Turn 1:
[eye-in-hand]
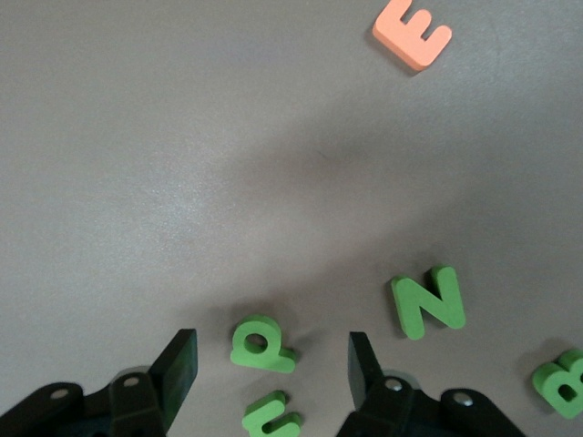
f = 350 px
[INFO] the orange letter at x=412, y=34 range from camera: 6.2 in
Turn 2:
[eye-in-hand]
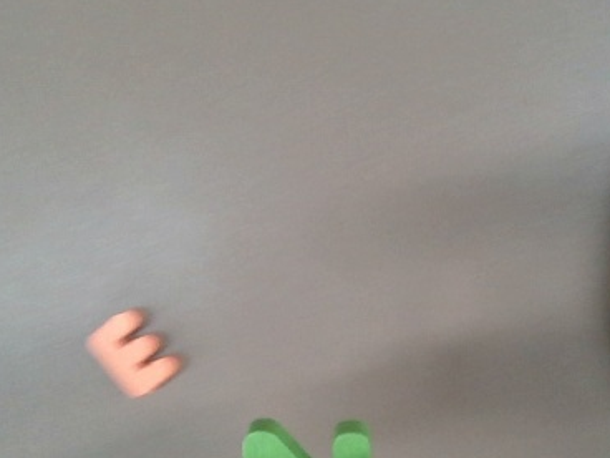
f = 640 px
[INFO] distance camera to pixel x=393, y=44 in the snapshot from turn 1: 6.2 in
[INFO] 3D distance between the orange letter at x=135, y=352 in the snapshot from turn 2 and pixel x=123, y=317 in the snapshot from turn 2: 0.6 in
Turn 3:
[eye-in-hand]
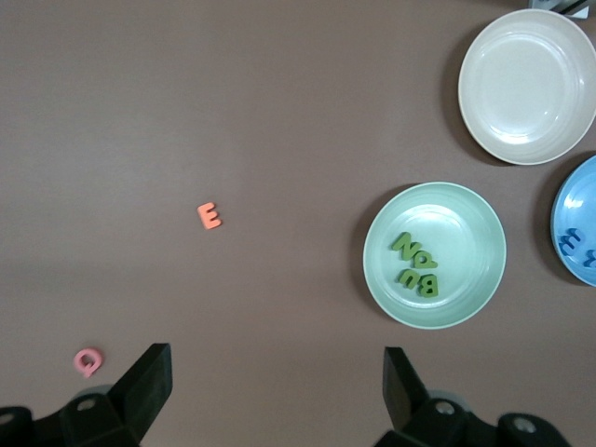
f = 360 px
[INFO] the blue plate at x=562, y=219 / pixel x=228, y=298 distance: 18.8 in
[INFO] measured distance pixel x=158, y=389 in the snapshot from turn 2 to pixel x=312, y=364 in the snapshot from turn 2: 2.5 in
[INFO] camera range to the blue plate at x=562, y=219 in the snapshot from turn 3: 19.9 in
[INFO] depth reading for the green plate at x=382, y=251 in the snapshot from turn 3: 19.4 in
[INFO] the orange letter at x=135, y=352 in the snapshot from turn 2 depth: 10.0 in
